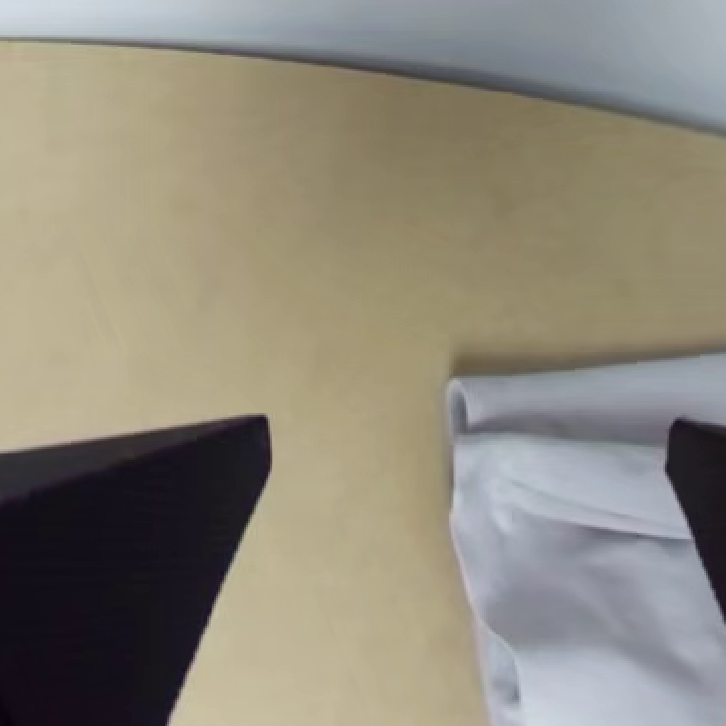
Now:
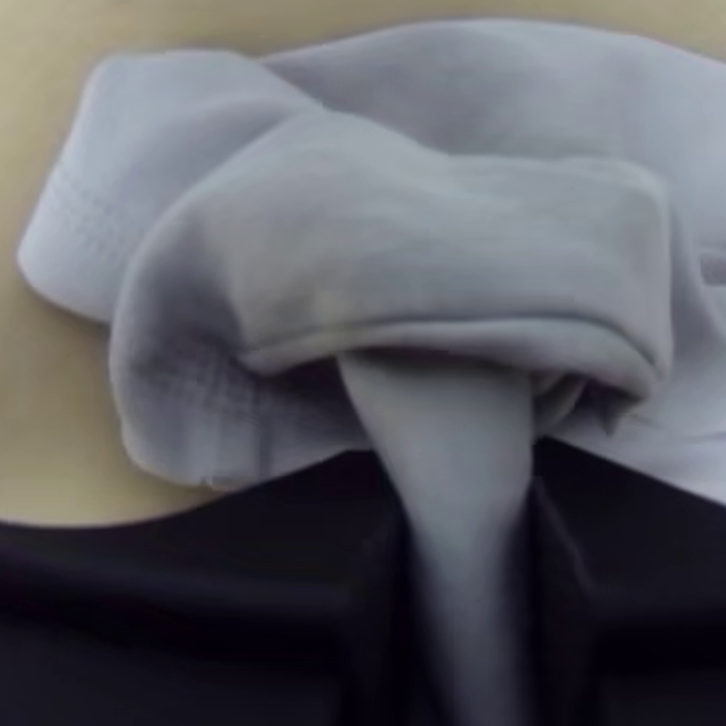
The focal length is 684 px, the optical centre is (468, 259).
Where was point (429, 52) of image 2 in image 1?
[651, 393]
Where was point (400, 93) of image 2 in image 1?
[639, 415]
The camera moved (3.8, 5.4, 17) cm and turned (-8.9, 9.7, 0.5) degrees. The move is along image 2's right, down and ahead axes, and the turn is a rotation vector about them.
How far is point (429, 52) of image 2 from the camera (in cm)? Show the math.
Match in image 1: (651, 393)
Lens distortion: too large to triangulate
Estimated depth ≈ 13.4 cm
